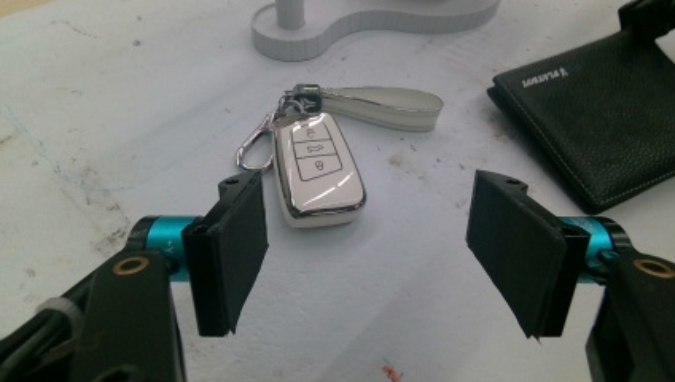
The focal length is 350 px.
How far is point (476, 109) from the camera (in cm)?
23.1
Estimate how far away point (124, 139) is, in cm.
19.8
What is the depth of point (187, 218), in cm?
8.4
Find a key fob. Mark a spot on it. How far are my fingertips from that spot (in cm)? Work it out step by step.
Where the fingertips would meet: pixel (367, 214), depth ~ 11.4 cm
Key fob: pixel (319, 185), depth ~ 16.3 cm
Ahead = object depth - fingertip depth = 16.3 - 11.4 = 4.9 cm
Right of the fingertips ~ -1.8 cm
Down from the fingertips ~ -1.0 cm
Total distance = sqrt(ahead**2 + right**2 + down**2) = sqrt(4.9**2 + (-1.8)**2 + (-1.0)**2) = 5.3 cm
